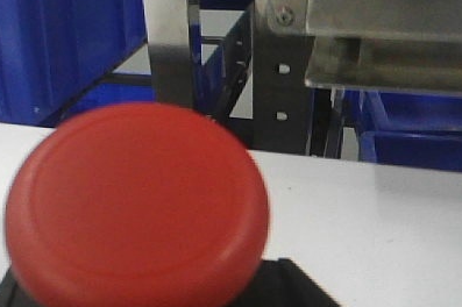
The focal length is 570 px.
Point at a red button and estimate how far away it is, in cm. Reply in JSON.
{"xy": [136, 208], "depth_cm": 7.7}
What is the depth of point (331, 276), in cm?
32.0
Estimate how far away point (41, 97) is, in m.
0.553
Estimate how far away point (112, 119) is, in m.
0.087
